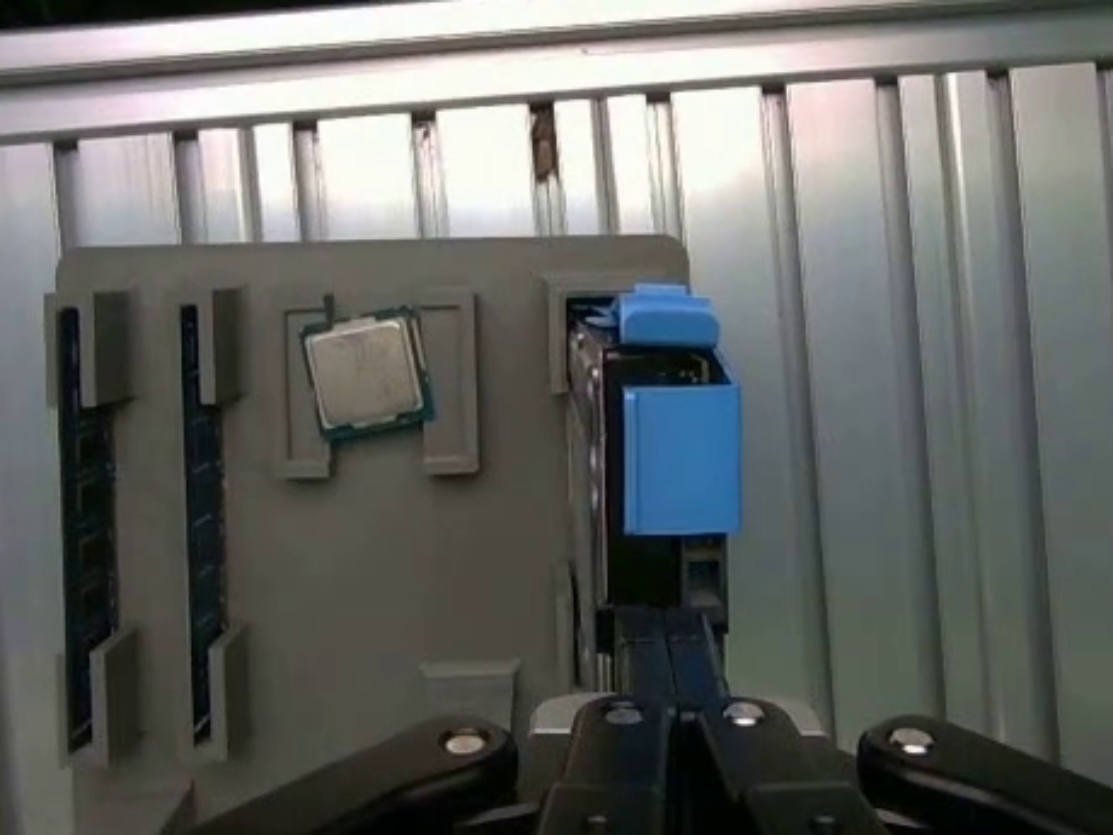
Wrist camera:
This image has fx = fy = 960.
depth of the processor chip at pixel (361,361)
Answer in inches.
Answer: 11.9 inches
Does the processor chip at pixel (361,361) have a width larger than 0.7 inches?
Answer: yes
